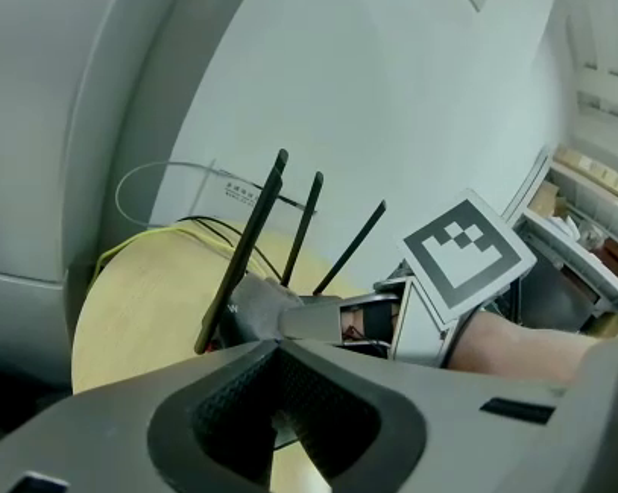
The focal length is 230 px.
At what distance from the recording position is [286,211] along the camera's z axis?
1.940ft

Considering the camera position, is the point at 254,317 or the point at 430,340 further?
the point at 254,317

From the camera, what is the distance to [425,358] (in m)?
0.116

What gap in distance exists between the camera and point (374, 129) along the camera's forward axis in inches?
22.37

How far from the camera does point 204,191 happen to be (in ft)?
1.653

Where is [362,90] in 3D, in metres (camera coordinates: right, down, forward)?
(0.140, -0.380, 0.490)

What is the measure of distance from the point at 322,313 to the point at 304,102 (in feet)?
1.556

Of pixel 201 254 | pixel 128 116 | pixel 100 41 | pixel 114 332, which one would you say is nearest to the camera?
pixel 100 41

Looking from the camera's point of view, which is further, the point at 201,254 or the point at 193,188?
the point at 193,188

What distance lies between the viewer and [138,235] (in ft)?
0.992

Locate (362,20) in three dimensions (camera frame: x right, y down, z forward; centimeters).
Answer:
(13.8, -50.6, 38.1)

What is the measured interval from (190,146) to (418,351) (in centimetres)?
52.7

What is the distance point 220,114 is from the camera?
1.368 ft

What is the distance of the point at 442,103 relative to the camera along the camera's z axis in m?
0.596

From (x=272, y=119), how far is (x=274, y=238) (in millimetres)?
286

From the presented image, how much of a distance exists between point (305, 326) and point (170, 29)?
0.736 meters

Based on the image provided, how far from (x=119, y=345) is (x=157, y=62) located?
2.166 feet

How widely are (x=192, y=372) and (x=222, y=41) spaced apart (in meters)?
0.528

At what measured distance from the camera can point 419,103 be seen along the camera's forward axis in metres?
0.570

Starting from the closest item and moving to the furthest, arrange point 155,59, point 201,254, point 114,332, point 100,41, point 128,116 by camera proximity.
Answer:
point 100,41
point 114,332
point 201,254
point 155,59
point 128,116

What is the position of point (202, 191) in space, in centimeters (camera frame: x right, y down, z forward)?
(-25.4, -13.0, 50.3)

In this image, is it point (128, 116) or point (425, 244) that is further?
point (128, 116)

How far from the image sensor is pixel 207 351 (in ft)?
0.736
